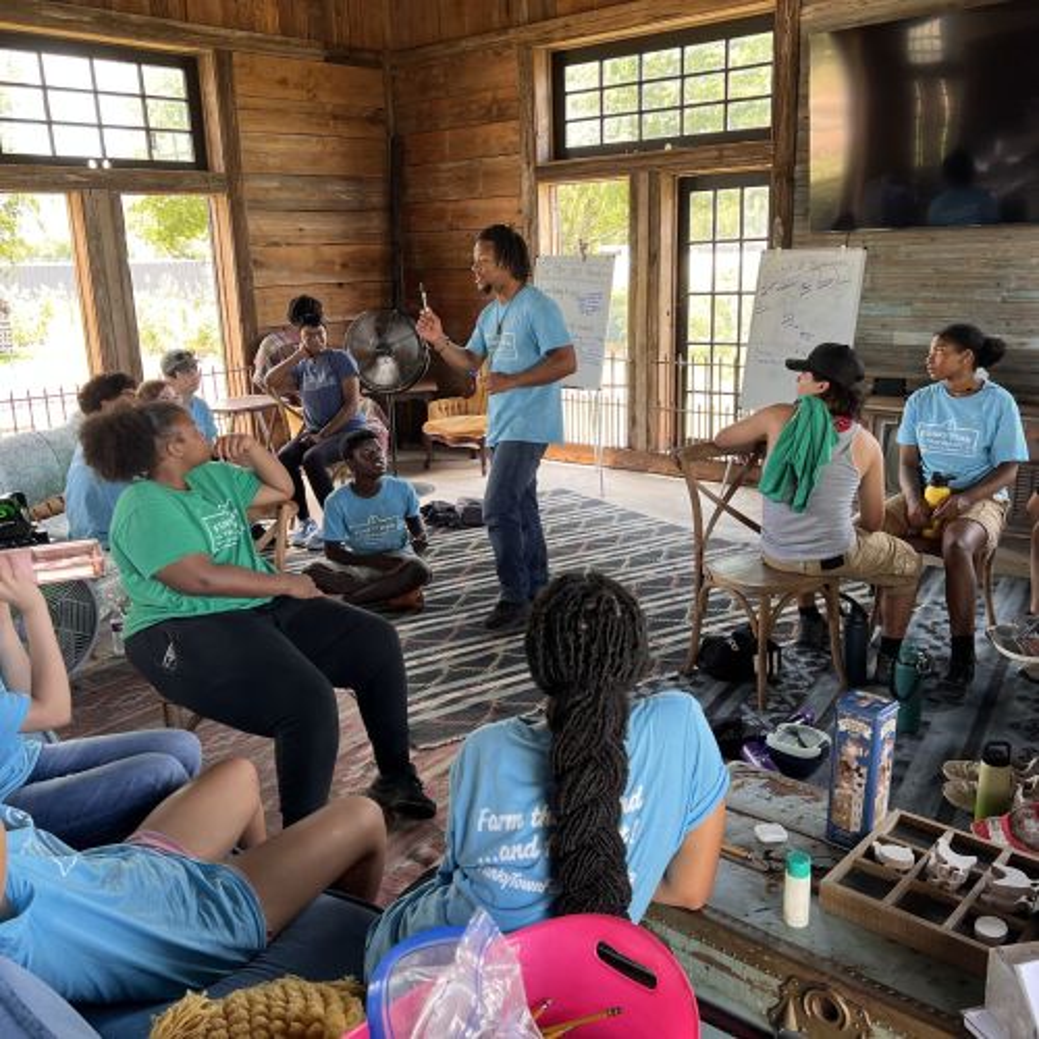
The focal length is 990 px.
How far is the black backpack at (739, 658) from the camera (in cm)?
337.3
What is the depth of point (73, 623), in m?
3.053
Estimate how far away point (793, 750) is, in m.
2.340
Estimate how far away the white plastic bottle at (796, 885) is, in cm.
141.7
